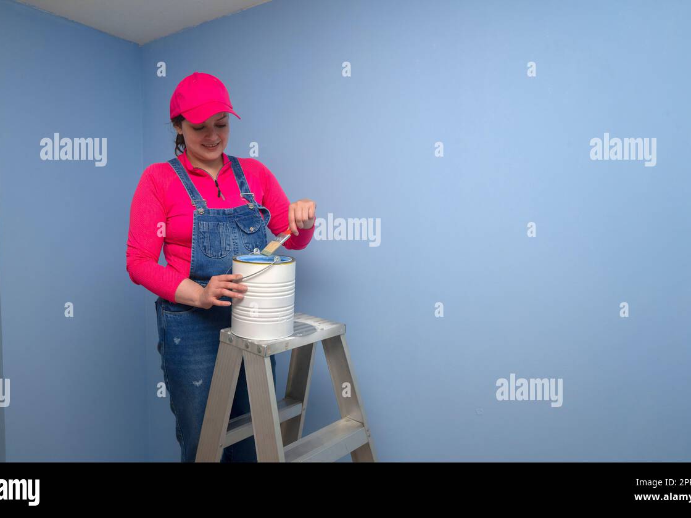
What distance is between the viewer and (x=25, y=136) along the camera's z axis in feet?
6.00

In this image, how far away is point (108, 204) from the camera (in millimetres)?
2156

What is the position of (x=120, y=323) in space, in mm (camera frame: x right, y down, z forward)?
(-1031, 296, 2217)

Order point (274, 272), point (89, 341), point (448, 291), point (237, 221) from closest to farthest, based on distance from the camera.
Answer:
point (274, 272), point (237, 221), point (448, 291), point (89, 341)

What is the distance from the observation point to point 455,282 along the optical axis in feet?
5.31

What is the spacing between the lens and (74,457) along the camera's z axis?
203 centimetres

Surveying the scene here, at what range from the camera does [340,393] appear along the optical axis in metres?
1.38

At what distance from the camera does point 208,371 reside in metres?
1.39

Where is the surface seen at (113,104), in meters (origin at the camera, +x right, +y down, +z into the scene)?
(-1.03, -0.69, 2.15)

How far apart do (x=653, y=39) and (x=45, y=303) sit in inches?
89.5

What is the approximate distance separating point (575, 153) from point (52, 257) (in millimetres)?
1953

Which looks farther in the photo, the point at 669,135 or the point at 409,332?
the point at 409,332

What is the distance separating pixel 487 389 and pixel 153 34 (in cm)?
202

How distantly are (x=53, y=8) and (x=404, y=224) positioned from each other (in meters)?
1.58

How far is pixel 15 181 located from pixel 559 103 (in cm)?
192

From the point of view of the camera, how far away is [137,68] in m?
2.25

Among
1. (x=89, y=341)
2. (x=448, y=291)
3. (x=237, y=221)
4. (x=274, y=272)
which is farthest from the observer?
(x=89, y=341)

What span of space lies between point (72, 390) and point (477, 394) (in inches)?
64.4

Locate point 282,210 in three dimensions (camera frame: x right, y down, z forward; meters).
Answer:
(-0.20, -0.16, 1.55)

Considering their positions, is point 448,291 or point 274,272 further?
point 448,291

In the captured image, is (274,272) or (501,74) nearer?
(274,272)

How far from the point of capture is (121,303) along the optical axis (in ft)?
7.28

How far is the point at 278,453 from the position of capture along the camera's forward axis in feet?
3.71
